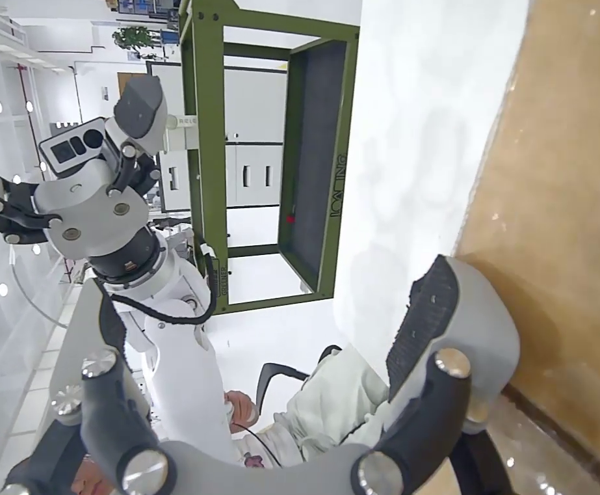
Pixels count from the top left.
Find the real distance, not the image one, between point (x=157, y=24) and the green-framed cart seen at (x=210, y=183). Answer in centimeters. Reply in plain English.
Somewhere around 561.4cm.

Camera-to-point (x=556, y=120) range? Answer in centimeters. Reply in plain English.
Depth: 7.6cm.

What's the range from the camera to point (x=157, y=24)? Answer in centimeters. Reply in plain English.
461.6cm or so.

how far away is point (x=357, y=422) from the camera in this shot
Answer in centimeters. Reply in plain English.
It's about 66.8cm away.

